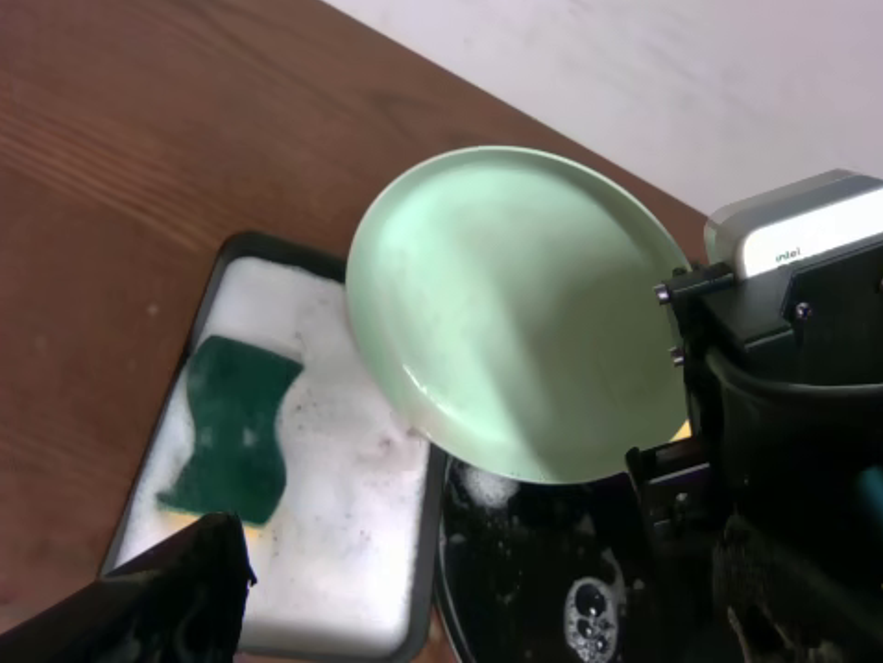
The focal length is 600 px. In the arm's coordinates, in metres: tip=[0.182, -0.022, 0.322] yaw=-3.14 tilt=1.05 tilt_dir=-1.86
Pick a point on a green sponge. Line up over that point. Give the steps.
Green sponge: pixel (233, 427)
Spot straight below the gripper: (227, 636)
Gap right in the image ≈ -0.024 m
Gap up in the image ≈ 0.117 m
Image right, in the arm's axes = (cos(yaw), sin(yaw)) = (cos(-3.14), sin(-3.14)) = (-1.000, -0.002)
Image up, in the arm's axes = (-sin(yaw), cos(yaw)) = (0.002, -1.000)
Move = gap right * image right + gap up * image up = -0.024 * (-1.000, -0.002) + 0.117 * (0.002, -1.000) = (0.024, -0.117) m
Target = tip + move = (0.182, -0.022) + (0.024, -0.117) = (0.206, -0.139) m
Distance to move = sqrt(0.024^2 + (-0.117)^2) = 0.119 m
Already lined up (within 0.02 m)? 0.119 >= 0.02, so no
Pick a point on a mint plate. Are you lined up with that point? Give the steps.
Mint plate: pixel (516, 313)
Spot straight below the gripper: (227, 636)
Gap right in the image ≈ 0.082 m
Gap up in the image ≈ 0.136 m
Image right, in the arm's axes = (cos(yaw), sin(yaw)) = (cos(-3.14), sin(-3.14)) = (-1.000, -0.002)
Image up, in the arm's axes = (-sin(yaw), cos(yaw)) = (0.002, -1.000)
Move = gap right * image right + gap up * image up = 0.082 * (-1.000, -0.002) + 0.136 * (0.002, -1.000) = (-0.082, -0.136) m
Target = tip + move = (0.182, -0.022) + (-0.082, -0.136) = (0.100, -0.158) m
Distance to move = sqrt((-0.082)^2 + (-0.136)^2) = 0.159 m
Lined up (within 0.02 m)? 0.159 >= 0.02, so no
